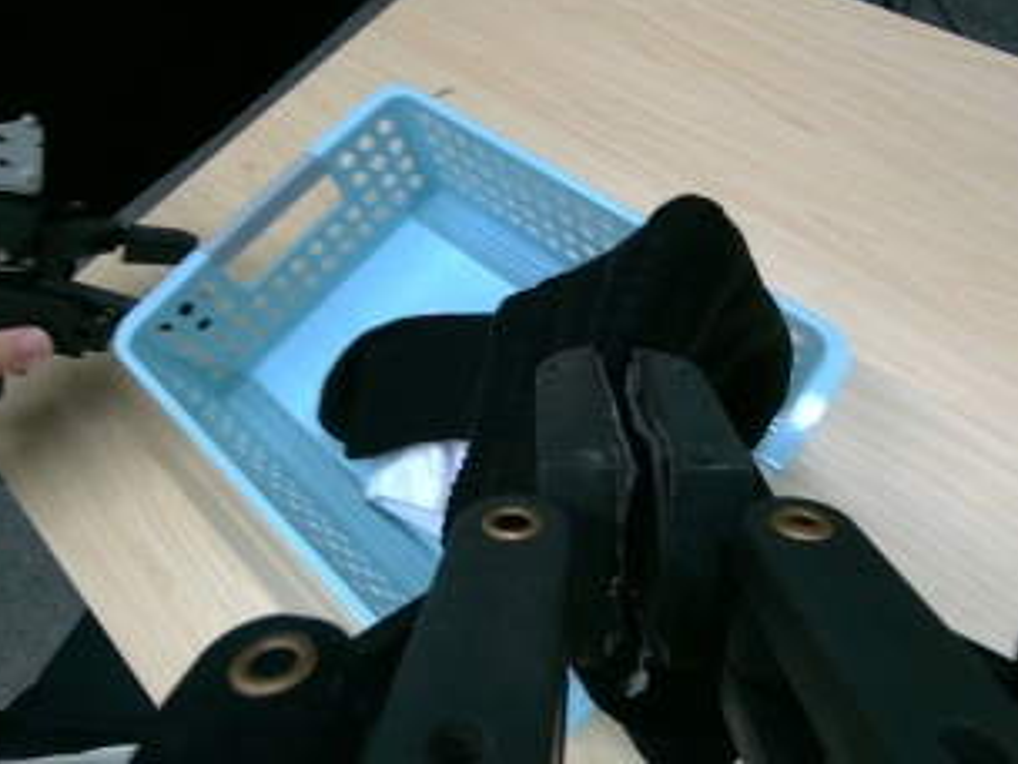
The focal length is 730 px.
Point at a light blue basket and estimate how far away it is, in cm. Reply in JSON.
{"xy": [457, 219], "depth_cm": 45.8}
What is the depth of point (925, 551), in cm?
33.1
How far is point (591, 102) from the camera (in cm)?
49.1
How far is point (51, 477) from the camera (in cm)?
43.0
